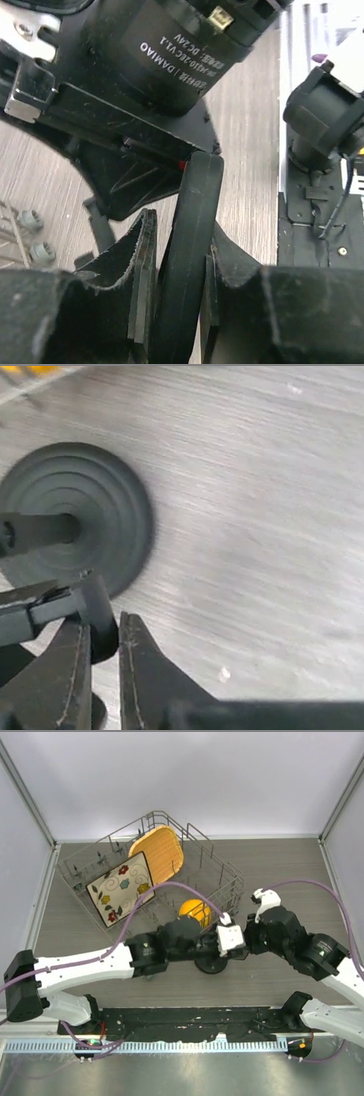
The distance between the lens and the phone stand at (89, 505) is 32.2 centimeters.
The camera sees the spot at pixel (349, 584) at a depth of 32.9 centimeters.
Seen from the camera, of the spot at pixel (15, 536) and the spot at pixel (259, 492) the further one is the spot at pixel (259, 492).
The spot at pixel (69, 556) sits 32.5 centimeters from the camera.
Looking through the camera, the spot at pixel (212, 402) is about 33.8 centimeters away.
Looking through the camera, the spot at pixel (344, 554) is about 33.0 centimeters away.
